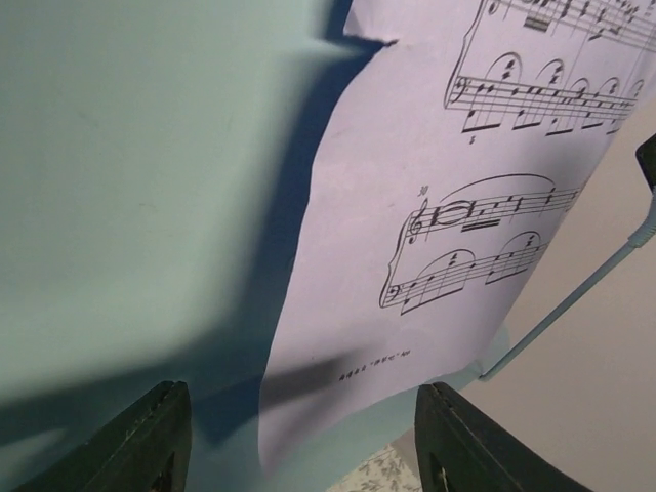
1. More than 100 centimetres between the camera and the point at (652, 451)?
no
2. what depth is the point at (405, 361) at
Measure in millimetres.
126 millimetres or so.
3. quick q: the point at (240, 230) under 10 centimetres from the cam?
yes
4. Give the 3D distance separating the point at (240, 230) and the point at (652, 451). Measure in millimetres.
Close to 658 millimetres.
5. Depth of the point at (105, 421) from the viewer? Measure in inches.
It's 3.2 inches away.
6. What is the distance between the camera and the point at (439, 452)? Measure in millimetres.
81 millimetres.
